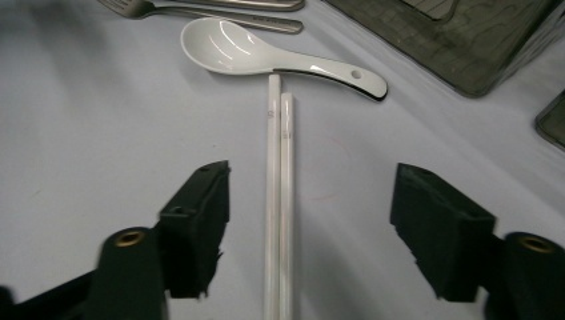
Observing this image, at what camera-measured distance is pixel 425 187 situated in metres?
0.08

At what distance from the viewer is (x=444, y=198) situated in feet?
0.24

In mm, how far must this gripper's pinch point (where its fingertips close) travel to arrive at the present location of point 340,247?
44

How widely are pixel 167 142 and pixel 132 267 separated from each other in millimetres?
131

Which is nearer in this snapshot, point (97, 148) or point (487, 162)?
point (487, 162)

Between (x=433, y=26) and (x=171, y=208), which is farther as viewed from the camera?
(x=433, y=26)

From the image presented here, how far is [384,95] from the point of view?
6.66 inches

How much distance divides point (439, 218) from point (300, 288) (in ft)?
0.25

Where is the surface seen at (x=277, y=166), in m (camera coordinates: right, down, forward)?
(-0.002, 0.003, 0.158)

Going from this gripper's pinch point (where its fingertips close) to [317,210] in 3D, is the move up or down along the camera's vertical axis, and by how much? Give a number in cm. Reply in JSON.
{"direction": "down", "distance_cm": 1.8}

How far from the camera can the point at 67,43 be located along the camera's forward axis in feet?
0.78

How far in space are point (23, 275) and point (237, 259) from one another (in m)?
0.11

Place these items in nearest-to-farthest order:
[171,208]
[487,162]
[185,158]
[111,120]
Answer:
[171,208]
[487,162]
[185,158]
[111,120]

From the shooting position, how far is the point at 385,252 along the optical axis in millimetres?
130

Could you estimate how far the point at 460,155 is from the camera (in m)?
0.15

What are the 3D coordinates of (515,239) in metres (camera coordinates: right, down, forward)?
(0.051, 0.017, 0.063)

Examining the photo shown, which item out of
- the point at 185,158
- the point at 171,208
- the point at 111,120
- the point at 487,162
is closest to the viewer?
the point at 171,208

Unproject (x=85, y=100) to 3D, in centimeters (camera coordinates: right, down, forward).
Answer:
(-13.8, -4.2, 20.3)

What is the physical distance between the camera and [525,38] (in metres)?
0.13

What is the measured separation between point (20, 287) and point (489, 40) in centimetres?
25.7

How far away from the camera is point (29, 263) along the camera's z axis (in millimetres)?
149

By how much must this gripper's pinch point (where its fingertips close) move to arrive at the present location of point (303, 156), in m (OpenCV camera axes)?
(0.003, -0.008, 0.047)

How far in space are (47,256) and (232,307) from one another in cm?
10.4

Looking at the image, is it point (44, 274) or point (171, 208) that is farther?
point (44, 274)

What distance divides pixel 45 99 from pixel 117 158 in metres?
0.09

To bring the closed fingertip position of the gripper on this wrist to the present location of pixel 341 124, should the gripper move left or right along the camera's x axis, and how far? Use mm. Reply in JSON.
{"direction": "right", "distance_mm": 25}

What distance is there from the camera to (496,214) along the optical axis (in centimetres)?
13.2
